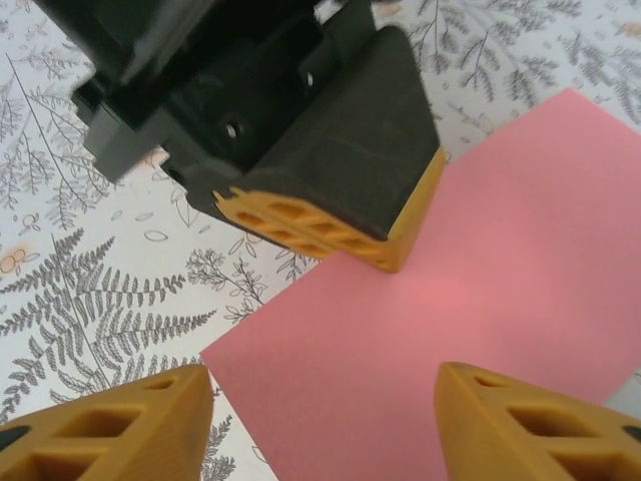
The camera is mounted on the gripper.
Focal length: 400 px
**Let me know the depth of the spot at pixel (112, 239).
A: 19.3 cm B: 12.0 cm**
A

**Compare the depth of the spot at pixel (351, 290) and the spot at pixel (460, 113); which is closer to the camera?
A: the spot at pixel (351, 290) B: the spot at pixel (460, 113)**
A

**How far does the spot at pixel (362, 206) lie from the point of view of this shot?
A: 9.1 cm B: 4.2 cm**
A

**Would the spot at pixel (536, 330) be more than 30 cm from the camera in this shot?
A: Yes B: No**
B

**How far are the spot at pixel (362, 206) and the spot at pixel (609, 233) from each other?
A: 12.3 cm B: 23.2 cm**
A

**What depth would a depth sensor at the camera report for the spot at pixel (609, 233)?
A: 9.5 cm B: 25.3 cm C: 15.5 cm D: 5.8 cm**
C

